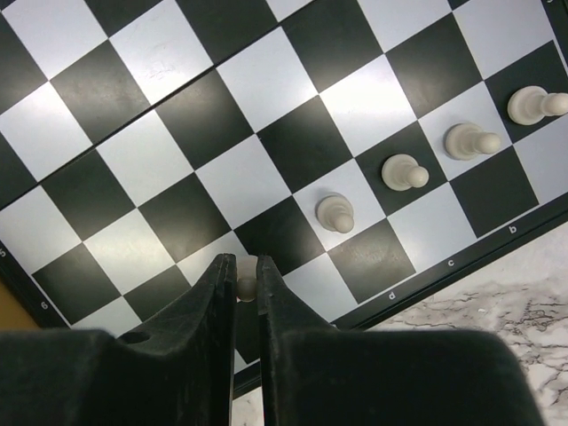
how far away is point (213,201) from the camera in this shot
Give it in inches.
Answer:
6.8 in from the camera.
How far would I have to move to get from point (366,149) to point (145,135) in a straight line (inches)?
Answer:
I get 3.8 in.
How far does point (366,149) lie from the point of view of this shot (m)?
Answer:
It's roughly 0.171 m from the lens.
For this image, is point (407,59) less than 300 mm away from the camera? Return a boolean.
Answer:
true
